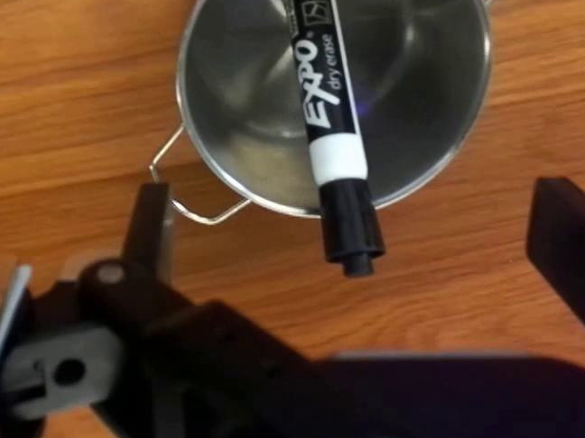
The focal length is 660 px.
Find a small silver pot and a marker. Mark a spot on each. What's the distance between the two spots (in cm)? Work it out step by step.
Small silver pot: pixel (416, 30), depth ≈ 25.2 cm
Marker: pixel (352, 237), depth ≈ 19.9 cm
Difference across the image ≈ 7.8 cm
Depth difference = 25.2 - 19.9 = 5.3 cm
Distance = √(difference across the image² + depth difference²) = √(7.8² + 5.3²) = 9.4 cm
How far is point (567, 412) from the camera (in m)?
0.087
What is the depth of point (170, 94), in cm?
27.1
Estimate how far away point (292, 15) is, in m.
0.219
